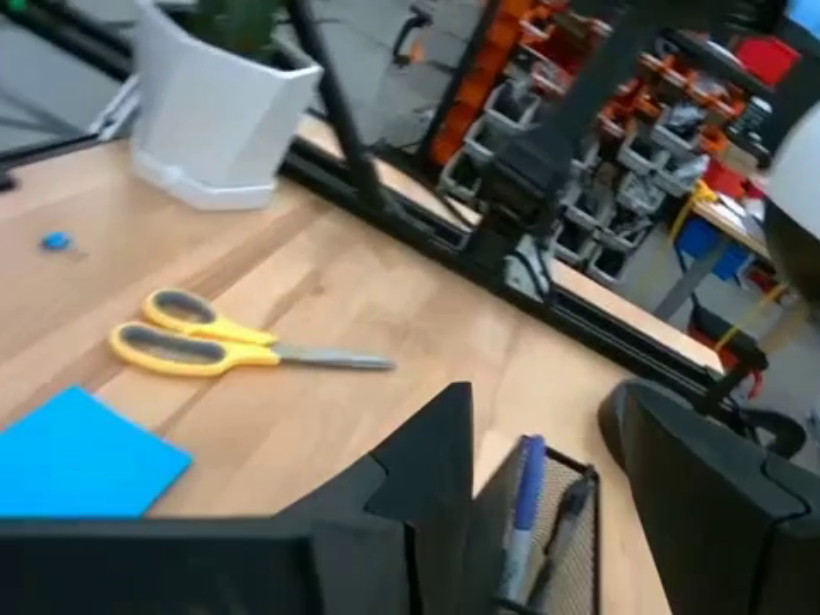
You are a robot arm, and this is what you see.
My fingers vs the dark pen at x=569, y=511: how far apart, left to right? (in millimetres) Digits only. Positive means right. -> +31
how far do the fingers have to go forward to get to the dark pen at x=569, y=511
(in millimetres) Digits only. -> 141
Estimate how far from the lens the blue pen at x=523, y=489 is. (in millimetres) Digits only. -> 295
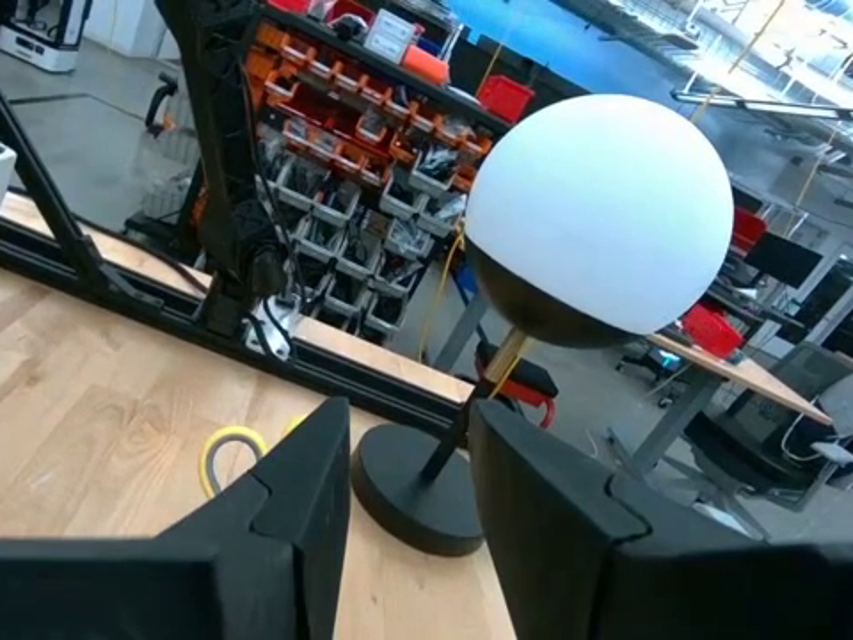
My fingers vs the lamp at x=589, y=232: how far apart, left to right? (in millimetres) Digits only. Count right as positive. -> +155
how far do the fingers have to go forward to get to the lamp at x=589, y=232
(in millimetres) Digits only. -> 300
